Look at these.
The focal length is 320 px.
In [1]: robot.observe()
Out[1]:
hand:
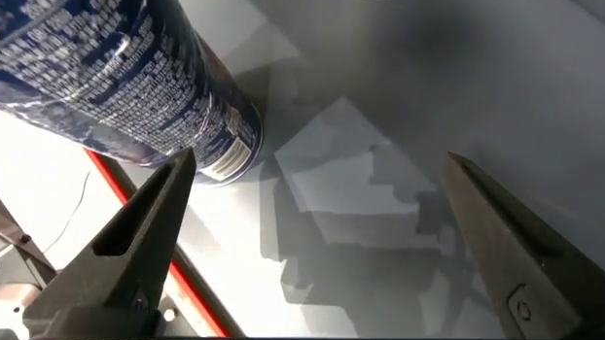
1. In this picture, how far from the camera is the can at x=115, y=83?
8.1 cm
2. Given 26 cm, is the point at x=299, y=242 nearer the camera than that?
yes
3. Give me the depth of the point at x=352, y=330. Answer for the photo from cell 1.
17.5 cm
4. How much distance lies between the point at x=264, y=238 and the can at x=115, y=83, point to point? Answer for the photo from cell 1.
13.1 cm
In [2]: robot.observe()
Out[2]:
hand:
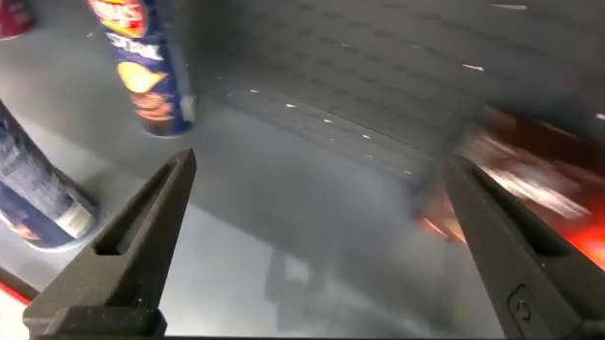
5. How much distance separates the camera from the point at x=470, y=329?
30.9 cm
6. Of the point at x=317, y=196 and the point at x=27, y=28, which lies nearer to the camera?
the point at x=317, y=196
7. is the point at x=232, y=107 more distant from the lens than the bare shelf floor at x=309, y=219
yes
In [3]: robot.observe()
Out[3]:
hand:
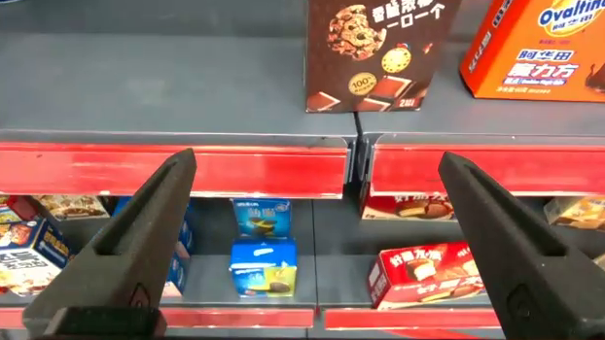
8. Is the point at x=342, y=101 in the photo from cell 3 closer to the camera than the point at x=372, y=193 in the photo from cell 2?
yes
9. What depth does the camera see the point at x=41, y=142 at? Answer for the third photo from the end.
21.8 cm
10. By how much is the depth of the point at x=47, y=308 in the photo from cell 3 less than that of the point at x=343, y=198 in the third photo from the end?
13.1 cm
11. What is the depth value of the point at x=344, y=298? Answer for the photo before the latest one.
31.4 cm
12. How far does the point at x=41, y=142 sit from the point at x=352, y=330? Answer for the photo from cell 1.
24.2 cm
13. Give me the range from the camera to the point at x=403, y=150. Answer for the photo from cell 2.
38.6 cm
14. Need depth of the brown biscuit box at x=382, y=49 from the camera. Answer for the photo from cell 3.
19.4 cm
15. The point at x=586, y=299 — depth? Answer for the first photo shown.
6.6 cm
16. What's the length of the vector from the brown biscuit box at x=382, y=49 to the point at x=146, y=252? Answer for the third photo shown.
17.3 cm
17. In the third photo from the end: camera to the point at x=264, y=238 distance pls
19.3 cm
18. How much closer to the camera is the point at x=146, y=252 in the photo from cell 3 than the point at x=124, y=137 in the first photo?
2.3 cm
